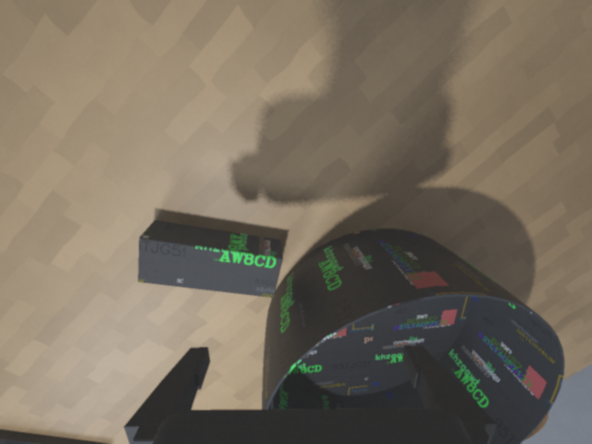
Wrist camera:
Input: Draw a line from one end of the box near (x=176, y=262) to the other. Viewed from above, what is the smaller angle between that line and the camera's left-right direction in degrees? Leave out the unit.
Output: 13
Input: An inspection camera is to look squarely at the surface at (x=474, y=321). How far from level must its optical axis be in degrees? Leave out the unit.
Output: 4
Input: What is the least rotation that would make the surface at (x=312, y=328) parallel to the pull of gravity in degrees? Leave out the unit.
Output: 1
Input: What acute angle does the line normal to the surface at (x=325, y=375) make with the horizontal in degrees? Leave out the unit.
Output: 90
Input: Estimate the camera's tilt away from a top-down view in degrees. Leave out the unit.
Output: 24
